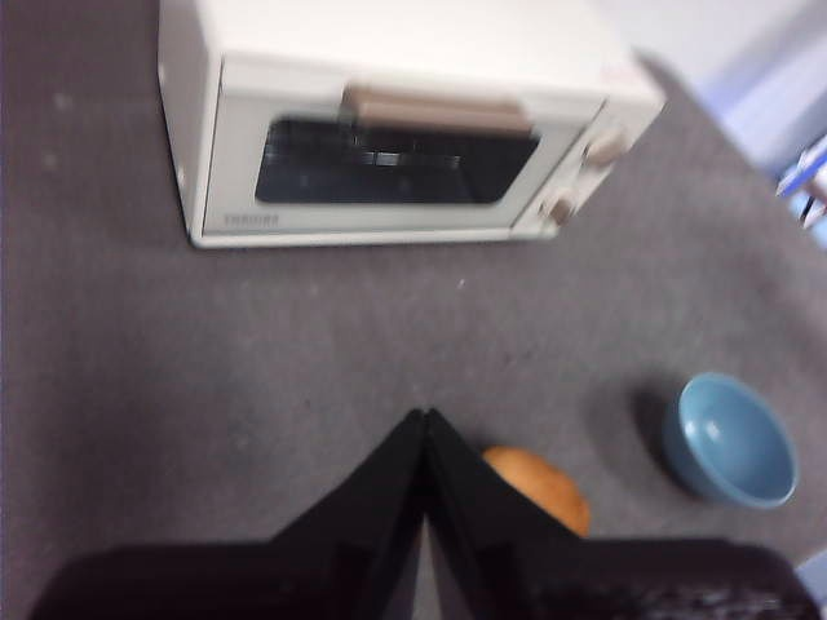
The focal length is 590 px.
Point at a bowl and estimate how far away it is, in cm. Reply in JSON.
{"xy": [728, 446], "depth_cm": 55.3}
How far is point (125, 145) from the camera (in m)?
0.514
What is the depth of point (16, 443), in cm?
35.8
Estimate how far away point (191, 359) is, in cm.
42.8
